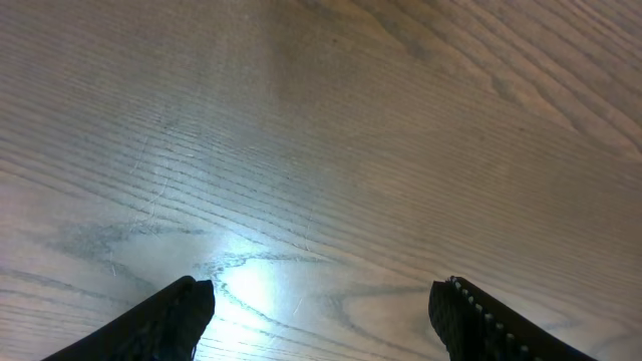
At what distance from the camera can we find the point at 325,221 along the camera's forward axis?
27.3 centimetres

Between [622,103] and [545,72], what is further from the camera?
[622,103]

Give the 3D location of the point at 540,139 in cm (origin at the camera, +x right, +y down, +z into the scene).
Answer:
(19.4, -3.7, 28.9)

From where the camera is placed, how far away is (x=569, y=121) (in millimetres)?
289

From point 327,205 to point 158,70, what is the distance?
0.16 metres

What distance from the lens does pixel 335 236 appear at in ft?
0.91

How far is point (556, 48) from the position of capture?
267mm

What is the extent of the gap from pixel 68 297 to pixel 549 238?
43.1cm

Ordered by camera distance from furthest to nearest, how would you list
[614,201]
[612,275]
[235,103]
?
[612,275], [614,201], [235,103]

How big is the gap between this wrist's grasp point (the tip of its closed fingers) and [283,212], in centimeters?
17.2

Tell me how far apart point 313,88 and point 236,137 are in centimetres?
6.8

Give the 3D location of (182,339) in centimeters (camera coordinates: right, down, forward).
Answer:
(-3.3, 3.7, 7.6)

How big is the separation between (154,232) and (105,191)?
45mm

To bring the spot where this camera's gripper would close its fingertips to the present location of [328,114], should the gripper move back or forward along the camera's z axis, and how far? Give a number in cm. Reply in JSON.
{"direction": "forward", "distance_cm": 15.3}

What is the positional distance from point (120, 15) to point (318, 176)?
0.562ft

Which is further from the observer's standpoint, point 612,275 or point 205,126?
point 612,275

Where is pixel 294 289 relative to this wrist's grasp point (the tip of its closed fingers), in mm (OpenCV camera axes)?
(-25, 61, 191)

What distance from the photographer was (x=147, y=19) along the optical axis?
0.21 m

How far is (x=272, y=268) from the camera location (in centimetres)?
27.6

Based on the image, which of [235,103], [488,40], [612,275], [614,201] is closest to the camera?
[235,103]

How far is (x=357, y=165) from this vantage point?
0.26 m

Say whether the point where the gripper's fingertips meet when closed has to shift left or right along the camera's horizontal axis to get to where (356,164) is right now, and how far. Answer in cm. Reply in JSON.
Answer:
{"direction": "right", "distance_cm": 2.8}

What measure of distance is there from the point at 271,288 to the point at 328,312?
6.0 centimetres

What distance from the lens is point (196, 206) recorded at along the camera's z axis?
25.0 cm

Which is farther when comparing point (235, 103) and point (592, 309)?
point (592, 309)

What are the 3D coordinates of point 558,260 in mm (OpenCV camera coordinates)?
(242, 82, 333)

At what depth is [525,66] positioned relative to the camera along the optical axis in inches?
10.50
